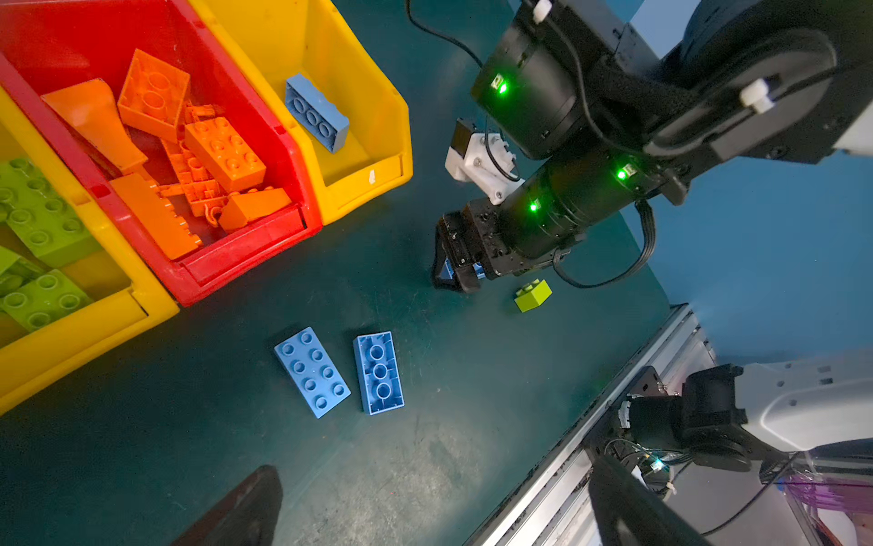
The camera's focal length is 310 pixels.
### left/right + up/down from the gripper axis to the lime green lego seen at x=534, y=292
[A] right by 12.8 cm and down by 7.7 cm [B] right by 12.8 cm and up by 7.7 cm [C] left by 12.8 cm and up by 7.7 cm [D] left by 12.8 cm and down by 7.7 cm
[A] right by 12.8 cm and down by 7.7 cm

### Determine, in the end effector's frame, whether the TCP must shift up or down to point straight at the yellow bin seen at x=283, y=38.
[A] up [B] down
[A] up

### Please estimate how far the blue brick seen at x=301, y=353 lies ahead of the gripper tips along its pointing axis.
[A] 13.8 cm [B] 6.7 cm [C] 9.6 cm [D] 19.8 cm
[A] 13.8 cm

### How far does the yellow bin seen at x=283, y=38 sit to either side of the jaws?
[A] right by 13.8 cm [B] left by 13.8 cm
[B] left by 13.8 cm

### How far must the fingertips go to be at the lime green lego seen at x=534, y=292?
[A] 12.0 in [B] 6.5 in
[A] 12.0 in

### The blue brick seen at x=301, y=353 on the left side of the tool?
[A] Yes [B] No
[A] Yes

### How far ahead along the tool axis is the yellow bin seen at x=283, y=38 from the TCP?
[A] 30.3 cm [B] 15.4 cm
[A] 30.3 cm

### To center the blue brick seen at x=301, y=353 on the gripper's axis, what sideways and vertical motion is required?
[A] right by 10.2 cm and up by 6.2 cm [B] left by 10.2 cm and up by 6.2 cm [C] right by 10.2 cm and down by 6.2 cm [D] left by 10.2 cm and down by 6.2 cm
[D] left by 10.2 cm and down by 6.2 cm

